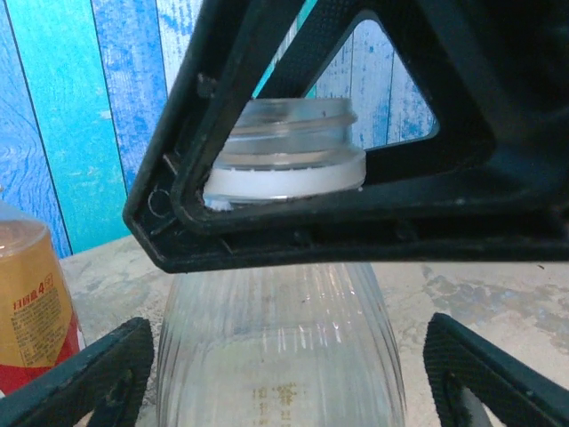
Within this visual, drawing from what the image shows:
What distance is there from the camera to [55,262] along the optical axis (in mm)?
218

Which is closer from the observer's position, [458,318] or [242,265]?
[242,265]

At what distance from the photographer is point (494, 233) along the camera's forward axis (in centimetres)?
3.8

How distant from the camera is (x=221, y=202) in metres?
0.07

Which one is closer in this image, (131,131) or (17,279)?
(17,279)

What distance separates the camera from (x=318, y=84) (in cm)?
70.8

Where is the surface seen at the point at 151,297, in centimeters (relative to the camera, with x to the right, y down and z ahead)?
(-14.8, 9.2, 38.0)

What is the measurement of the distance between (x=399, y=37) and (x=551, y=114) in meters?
0.06

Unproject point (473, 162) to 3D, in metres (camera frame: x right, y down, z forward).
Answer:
(0.048, -0.013, 0.089)

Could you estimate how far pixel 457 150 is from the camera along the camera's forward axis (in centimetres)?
8.9

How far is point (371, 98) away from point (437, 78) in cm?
59.9

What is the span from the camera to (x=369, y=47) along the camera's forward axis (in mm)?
619

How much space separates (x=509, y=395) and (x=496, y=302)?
1.188 feet

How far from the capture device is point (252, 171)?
67 mm

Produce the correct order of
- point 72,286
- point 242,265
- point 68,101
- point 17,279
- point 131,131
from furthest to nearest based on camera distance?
point 131,131 > point 68,101 > point 72,286 > point 17,279 > point 242,265

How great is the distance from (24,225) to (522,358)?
1.266ft

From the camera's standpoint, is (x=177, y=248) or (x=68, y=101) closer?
(x=177, y=248)

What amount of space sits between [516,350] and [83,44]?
0.60m

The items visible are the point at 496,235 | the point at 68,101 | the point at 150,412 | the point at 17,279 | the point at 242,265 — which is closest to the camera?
the point at 496,235

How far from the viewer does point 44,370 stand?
20.8cm

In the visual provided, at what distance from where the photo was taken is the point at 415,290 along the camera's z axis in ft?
1.28

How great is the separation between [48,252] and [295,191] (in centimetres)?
20.7

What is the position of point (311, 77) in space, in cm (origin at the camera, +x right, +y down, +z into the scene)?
(0.7, -3.6, 9.1)
